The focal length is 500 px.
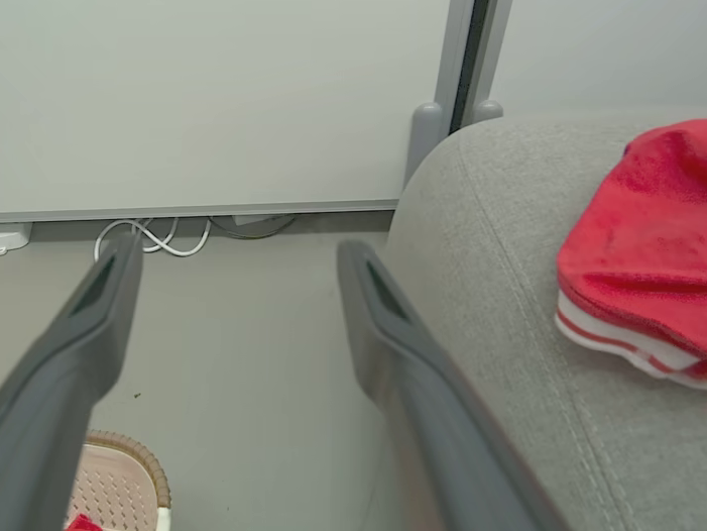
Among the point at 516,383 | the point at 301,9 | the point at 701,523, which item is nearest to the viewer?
the point at 701,523

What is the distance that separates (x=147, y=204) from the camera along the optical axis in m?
0.742

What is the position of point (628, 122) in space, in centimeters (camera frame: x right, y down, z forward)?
(20.7, -11.0, 41.6)

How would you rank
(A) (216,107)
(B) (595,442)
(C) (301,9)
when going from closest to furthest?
(B) (595,442), (C) (301,9), (A) (216,107)

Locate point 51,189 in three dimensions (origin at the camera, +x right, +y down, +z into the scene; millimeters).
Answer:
(-476, -119, 697)

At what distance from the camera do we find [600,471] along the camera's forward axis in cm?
22.4

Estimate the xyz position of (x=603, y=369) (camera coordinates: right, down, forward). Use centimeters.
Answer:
(10.8, 4.6, 24.9)

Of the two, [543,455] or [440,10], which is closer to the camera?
[543,455]

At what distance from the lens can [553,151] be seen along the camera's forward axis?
382mm

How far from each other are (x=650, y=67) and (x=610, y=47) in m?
0.067

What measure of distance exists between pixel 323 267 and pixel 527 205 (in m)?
0.480

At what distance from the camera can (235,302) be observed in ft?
2.365

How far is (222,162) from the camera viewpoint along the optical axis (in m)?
0.712

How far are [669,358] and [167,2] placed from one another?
0.599m

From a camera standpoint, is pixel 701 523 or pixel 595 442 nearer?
pixel 701 523

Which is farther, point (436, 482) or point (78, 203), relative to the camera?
point (78, 203)

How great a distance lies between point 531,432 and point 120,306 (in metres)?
0.218

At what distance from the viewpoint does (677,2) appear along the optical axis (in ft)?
2.155

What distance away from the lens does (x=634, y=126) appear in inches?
16.07

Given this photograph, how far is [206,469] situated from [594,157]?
47.0 centimetres

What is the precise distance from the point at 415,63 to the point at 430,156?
0.821ft

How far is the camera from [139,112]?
2.097ft

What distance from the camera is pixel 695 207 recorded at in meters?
0.263
